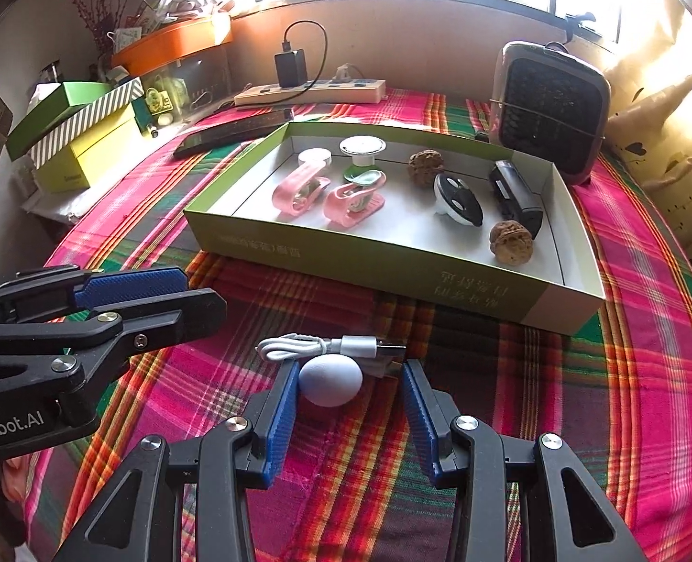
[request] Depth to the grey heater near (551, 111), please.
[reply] approx. 0.183 m
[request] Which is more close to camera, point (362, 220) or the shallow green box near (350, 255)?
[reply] the shallow green box near (350, 255)
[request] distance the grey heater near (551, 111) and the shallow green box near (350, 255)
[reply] approx. 0.234 m
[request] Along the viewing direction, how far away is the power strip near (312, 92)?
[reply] approx. 0.387 m
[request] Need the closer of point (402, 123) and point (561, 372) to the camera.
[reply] point (561, 372)
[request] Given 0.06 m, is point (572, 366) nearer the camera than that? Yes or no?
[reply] no
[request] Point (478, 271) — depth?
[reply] approx. 0.119 m
